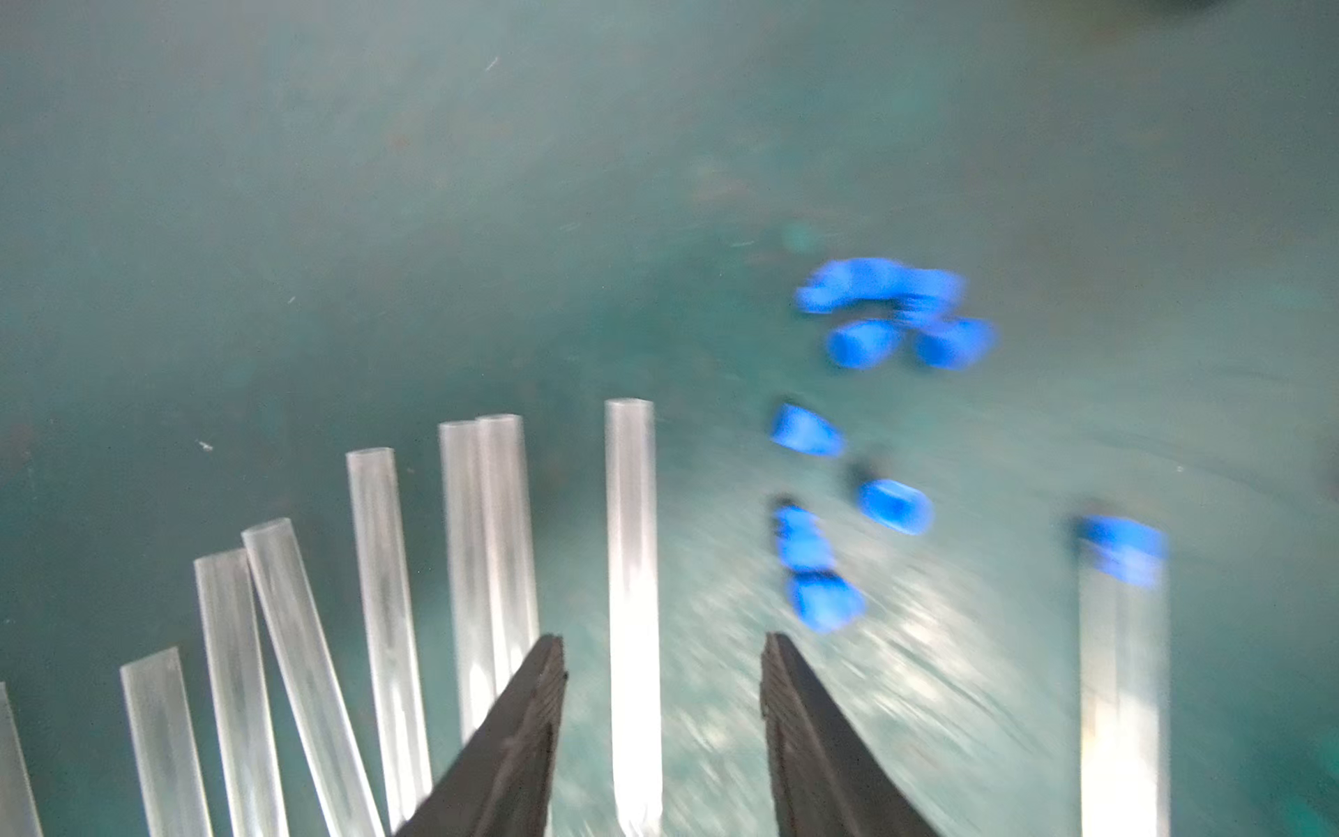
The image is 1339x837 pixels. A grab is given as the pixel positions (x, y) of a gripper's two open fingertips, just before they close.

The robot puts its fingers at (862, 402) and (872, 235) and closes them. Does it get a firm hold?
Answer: Yes

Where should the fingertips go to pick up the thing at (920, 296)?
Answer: [[866, 240], [882, 393]]

